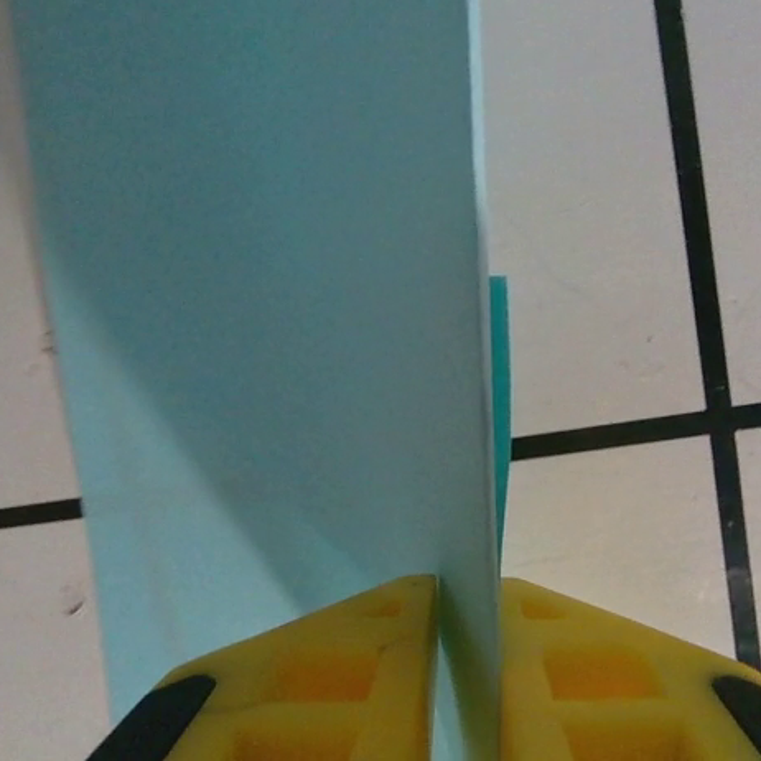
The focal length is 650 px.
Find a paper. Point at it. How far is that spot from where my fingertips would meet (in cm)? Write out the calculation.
Where the fingertips would meet: pixel (458, 606), depth ≈ 9.4 cm
Paper: pixel (254, 300), depth ≈ 10.7 cm
Forward = object depth - fingertip depth = 10.7 - 9.4 = 1.3 cm
Right of the fingertips ≈ -3.3 cm
Down from the fingertips ≈ -4.6 cm
Distance = √(forward² + right² + down²) = √(1.3² + (-3.3)² + (-4.6)²) = 5.8 cm
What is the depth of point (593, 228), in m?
0.10
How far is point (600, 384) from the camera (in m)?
0.10
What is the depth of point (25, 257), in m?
0.11
